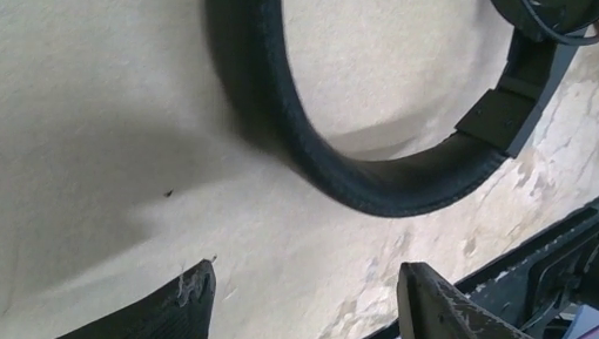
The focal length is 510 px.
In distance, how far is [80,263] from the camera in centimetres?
15.3

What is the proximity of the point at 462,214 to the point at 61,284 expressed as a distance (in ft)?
0.704

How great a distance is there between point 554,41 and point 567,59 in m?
0.015

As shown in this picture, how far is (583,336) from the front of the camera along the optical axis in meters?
0.461

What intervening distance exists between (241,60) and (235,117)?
0.019 m

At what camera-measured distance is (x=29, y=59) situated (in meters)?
0.129

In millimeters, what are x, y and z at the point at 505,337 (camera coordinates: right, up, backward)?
(38, -31, -88)

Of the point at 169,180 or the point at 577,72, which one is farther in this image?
the point at 577,72

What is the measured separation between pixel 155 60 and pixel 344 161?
0.068 meters

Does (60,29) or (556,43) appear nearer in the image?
(60,29)

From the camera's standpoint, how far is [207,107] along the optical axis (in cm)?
16.3

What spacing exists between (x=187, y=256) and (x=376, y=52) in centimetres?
10.6

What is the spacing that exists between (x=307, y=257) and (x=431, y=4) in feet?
0.395

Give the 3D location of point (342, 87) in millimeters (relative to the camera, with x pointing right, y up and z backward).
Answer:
(17, 32, -196)

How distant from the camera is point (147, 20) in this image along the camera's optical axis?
143mm

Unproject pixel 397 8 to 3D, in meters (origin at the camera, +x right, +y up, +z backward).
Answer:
(0.040, 0.064, -0.201)

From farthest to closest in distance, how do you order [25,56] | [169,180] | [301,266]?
[301,266] > [169,180] > [25,56]

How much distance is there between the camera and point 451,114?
0.249m

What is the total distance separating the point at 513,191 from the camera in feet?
1.060

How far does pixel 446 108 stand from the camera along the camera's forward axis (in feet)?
0.801

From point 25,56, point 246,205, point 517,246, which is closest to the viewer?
point 25,56

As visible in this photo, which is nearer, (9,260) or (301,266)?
(9,260)

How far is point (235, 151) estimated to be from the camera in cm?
17.5
